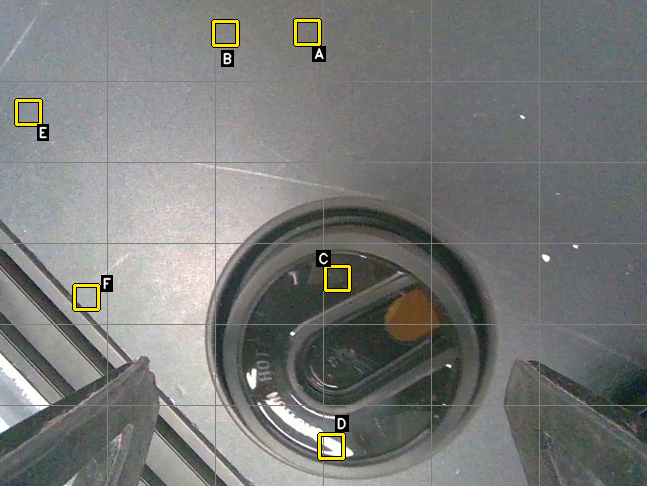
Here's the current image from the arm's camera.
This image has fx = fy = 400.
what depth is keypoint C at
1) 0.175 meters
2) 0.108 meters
2

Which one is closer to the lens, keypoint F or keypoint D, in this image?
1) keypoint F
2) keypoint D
2

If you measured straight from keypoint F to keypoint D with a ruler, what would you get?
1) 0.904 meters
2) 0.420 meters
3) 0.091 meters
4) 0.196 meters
4

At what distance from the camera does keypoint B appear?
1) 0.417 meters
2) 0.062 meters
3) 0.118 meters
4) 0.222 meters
4

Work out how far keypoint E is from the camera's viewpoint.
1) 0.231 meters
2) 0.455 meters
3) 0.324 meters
1

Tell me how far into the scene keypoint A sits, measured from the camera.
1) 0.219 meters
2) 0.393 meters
1

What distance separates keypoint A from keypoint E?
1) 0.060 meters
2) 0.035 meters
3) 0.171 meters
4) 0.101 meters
3

